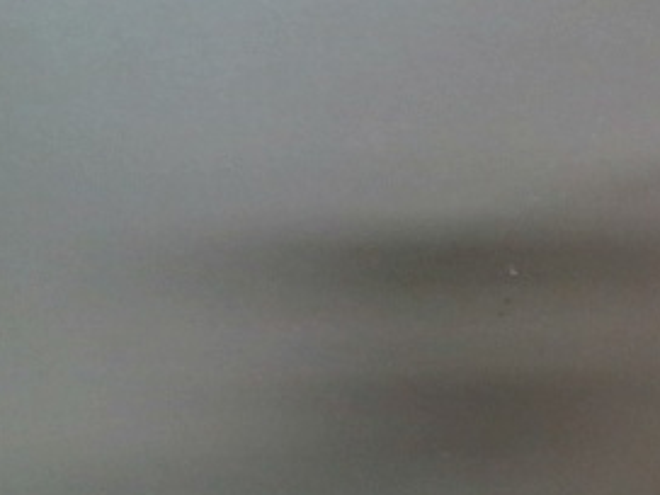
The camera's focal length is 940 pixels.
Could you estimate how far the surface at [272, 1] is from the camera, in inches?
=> 18
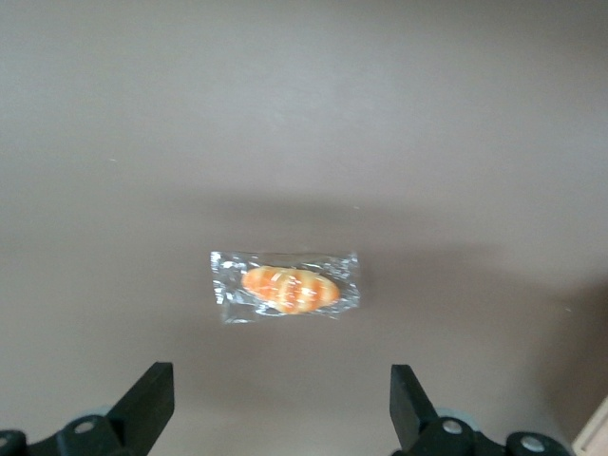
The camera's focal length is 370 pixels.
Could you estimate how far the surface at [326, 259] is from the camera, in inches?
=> 20
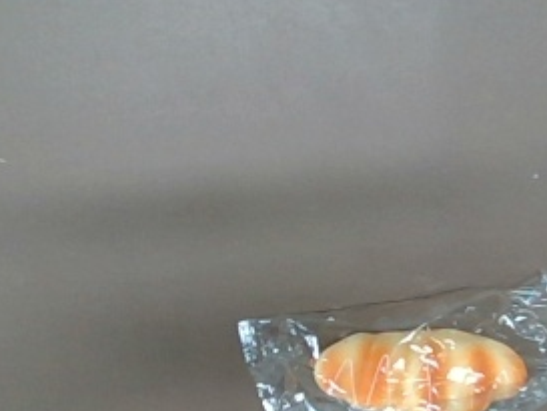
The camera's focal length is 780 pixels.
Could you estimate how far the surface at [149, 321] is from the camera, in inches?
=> 20
